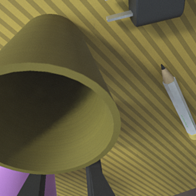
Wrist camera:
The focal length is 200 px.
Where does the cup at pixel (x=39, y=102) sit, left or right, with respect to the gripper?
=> Left, judging by the image.
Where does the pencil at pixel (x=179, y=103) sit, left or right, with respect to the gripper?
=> Right, judging by the image.
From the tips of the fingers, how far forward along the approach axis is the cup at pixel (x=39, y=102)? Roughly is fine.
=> Looks like 35 mm.
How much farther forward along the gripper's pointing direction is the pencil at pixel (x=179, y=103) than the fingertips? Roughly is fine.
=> Close to 61 mm.
